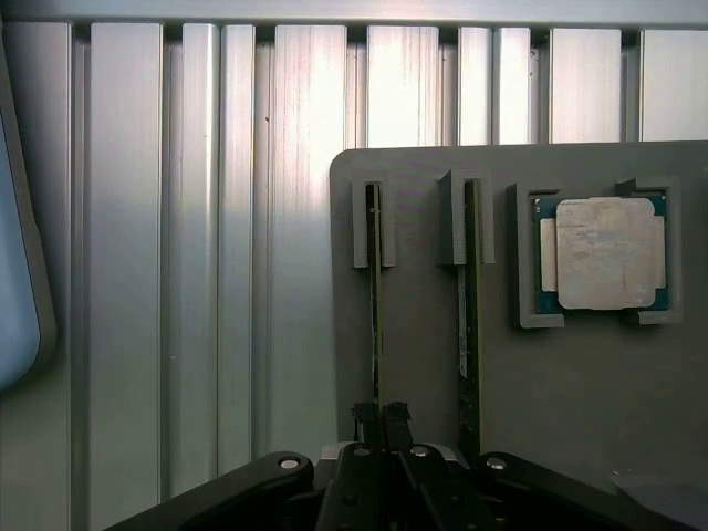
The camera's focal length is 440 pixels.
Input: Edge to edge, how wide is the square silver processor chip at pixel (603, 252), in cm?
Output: 4.3 cm
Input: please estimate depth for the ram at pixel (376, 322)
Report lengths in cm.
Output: 17.0 cm
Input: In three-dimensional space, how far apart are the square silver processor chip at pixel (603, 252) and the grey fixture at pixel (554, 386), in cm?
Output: 5.8 cm
